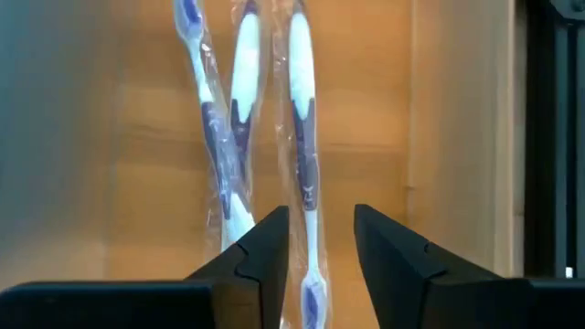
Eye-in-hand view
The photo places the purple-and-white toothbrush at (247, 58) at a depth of 163 mm.
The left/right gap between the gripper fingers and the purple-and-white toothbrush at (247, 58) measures 39 mm left.
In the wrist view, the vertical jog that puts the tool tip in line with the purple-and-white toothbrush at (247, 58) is 53 mm up.
